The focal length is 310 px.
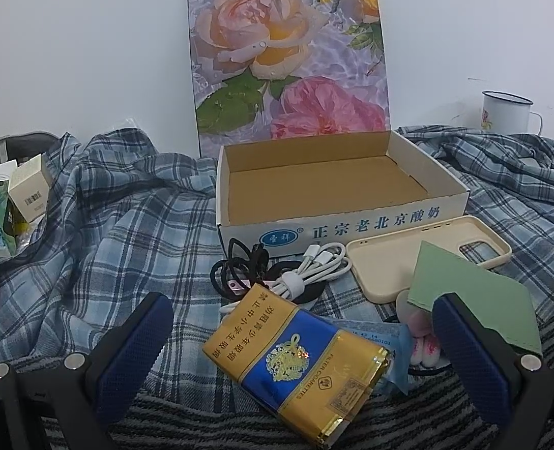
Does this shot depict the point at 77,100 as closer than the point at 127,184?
No

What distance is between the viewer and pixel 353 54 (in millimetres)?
407

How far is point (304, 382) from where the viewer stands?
0.431 feet

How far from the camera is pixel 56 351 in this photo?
0.601ft

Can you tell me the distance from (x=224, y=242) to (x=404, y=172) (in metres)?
0.261

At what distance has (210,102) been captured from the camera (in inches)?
16.69

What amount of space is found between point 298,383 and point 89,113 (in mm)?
527

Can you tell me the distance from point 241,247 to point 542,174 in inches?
15.44

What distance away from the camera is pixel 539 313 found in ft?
0.551

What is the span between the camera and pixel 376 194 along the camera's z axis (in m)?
0.341

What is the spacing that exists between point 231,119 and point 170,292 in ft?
0.916

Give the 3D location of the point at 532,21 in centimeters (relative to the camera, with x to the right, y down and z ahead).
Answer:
(57.7, -45.8, 41.3)

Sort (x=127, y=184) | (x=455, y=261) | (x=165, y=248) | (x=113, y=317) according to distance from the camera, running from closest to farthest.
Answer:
(x=455, y=261) < (x=113, y=317) < (x=165, y=248) < (x=127, y=184)

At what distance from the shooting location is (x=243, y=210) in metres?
0.332

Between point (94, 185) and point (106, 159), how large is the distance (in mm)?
48

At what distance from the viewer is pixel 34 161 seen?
0.324 metres

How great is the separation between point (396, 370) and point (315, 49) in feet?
1.389

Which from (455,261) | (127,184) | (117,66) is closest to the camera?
(455,261)

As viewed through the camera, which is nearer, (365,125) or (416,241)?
(416,241)

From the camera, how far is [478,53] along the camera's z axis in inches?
18.12

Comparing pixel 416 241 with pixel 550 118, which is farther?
pixel 550 118

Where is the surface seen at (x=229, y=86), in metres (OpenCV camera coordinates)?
(-0.072, -0.198, 0.417)

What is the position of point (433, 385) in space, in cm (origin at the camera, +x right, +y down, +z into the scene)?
(8.5, 9.2, 14.3)
